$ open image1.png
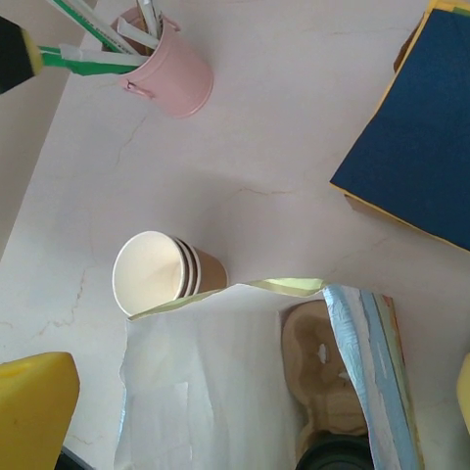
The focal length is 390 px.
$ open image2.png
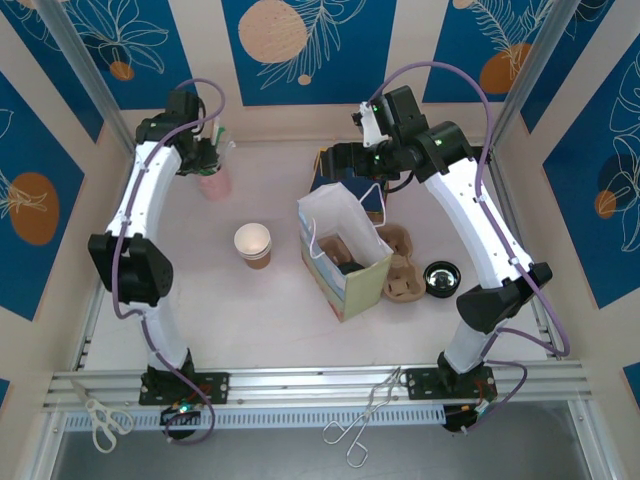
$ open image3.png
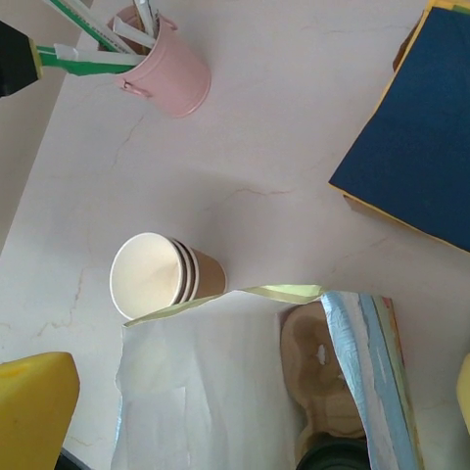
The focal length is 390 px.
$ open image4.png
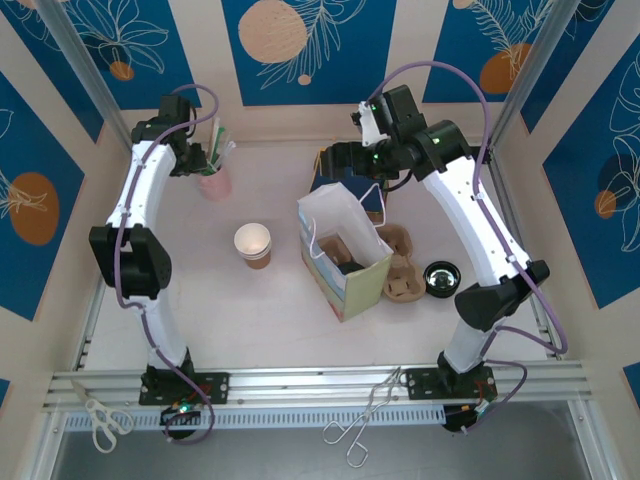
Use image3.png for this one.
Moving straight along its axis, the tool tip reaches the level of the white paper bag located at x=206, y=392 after 0.112 meters.
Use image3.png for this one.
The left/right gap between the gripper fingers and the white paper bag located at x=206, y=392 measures 0.040 meters to the left.
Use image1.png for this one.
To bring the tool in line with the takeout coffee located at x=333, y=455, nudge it right.
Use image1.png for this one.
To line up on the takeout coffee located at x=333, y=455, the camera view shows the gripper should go down.
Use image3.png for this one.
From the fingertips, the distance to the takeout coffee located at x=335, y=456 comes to 0.246 meters.
